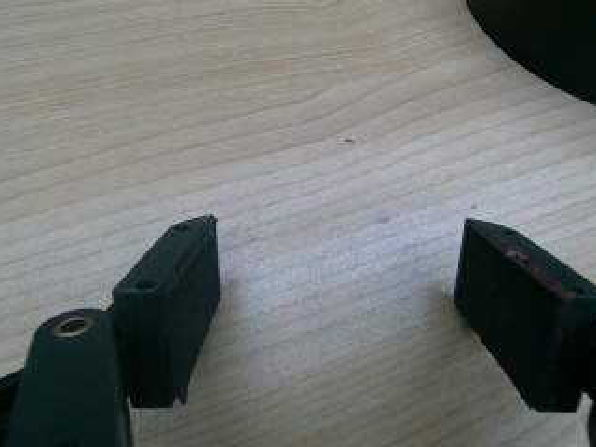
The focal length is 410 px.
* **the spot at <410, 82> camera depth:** 15.3 centimetres
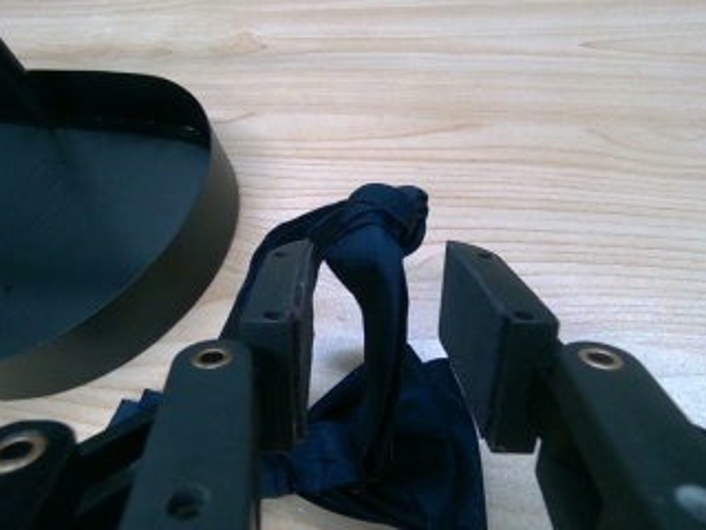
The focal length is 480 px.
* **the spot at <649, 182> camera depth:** 18.1 centimetres
